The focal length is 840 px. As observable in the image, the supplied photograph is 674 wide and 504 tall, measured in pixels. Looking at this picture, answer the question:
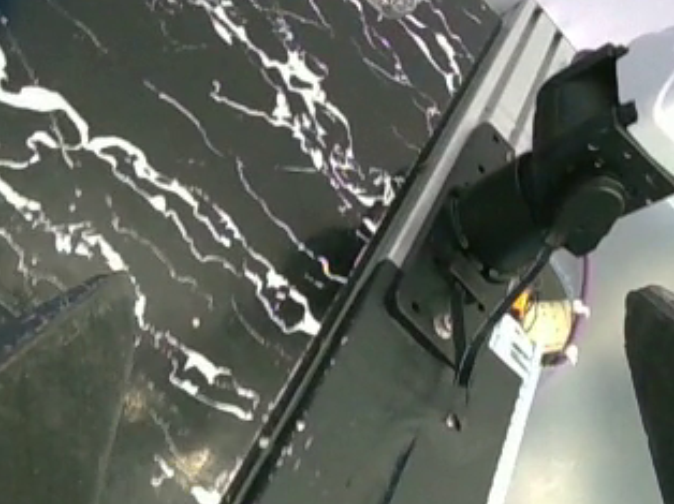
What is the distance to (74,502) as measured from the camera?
0.126 metres

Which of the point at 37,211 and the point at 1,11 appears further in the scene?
the point at 1,11

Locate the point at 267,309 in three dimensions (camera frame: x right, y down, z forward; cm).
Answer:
(-3.4, 2.8, 41.7)

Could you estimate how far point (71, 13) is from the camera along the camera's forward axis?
41.1 cm

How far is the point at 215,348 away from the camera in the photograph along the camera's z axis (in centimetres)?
39.0

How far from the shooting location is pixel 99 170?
387 millimetres

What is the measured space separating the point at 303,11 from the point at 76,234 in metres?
0.234

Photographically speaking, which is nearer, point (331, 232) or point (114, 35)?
point (114, 35)

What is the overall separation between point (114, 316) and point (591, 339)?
0.494m

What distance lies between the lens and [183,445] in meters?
0.361

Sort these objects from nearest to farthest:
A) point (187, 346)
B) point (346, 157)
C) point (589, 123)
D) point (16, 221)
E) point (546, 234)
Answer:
point (16, 221) < point (187, 346) < point (589, 123) < point (546, 234) < point (346, 157)

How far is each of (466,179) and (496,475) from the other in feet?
0.624

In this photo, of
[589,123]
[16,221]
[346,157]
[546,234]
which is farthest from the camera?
[346,157]

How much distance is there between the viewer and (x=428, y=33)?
0.610 metres

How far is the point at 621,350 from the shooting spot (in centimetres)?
60.1

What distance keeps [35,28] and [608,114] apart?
0.921ft

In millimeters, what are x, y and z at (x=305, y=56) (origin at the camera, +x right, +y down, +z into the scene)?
(-19, -120, 510)

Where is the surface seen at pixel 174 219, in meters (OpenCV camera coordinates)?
(-0.076, -0.016, 0.403)

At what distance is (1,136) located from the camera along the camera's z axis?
1.190 feet

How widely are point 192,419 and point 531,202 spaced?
8.71 inches

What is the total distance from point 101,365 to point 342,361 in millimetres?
301

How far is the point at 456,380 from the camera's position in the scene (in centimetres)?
47.4

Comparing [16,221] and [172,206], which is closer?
[16,221]
